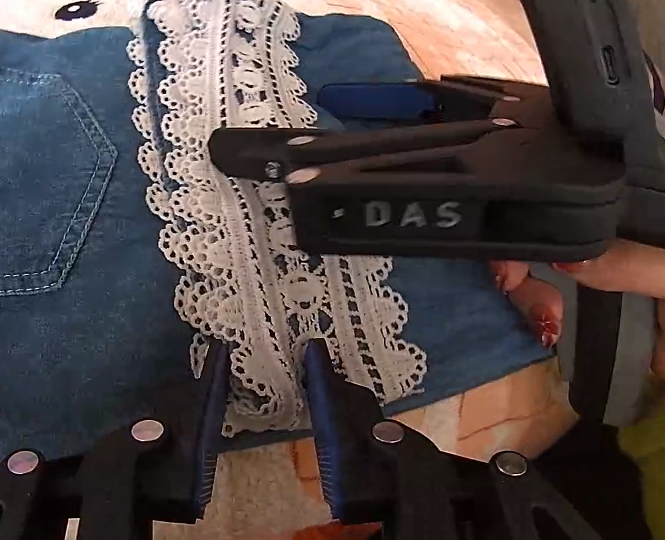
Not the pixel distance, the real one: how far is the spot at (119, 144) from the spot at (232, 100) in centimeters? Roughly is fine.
5 centimeters.

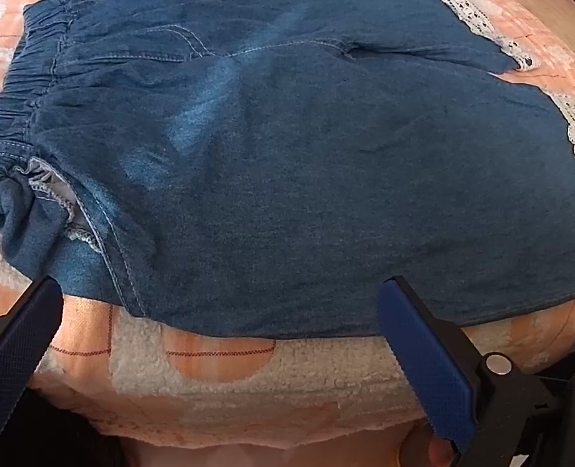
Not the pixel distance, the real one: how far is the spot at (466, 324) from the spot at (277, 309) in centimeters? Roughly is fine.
10 centimeters.

